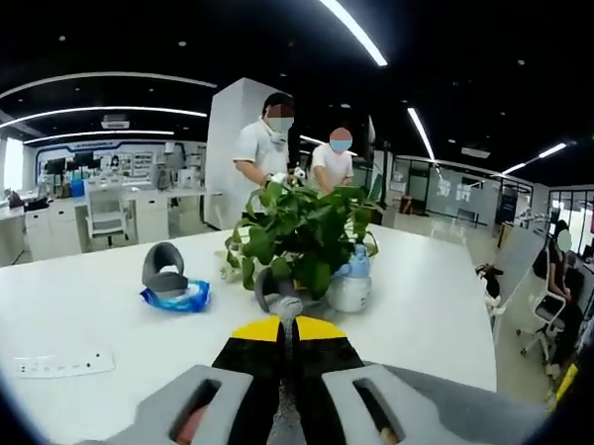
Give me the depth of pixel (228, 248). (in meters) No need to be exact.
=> 0.52 m.
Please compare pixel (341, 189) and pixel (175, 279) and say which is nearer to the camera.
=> Pixel (175, 279).
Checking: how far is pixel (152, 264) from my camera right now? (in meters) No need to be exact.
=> 0.44 m.
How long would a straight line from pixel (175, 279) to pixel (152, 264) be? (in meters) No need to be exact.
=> 0.13 m.
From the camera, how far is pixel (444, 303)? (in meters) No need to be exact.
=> 0.48 m.
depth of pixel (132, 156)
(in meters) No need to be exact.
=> 4.20 m.
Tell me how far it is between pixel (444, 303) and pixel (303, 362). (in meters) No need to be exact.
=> 0.64 m.
